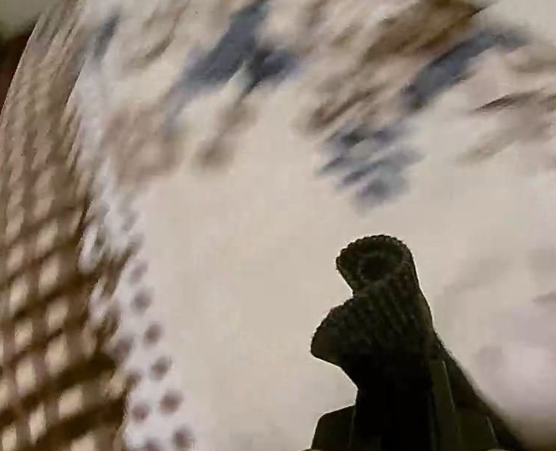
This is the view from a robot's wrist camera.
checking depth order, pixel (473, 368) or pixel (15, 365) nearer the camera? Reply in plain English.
Pixel (473, 368) is in front.

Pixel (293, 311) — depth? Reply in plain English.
The camera is 23.3 centimetres from pixel (293, 311).

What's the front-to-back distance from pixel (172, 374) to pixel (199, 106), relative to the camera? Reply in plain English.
Approximately 10.9 centimetres.

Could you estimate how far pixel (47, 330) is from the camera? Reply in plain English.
I'd estimate 25.3 centimetres.

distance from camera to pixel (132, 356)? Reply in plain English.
It's 23.4 centimetres away.

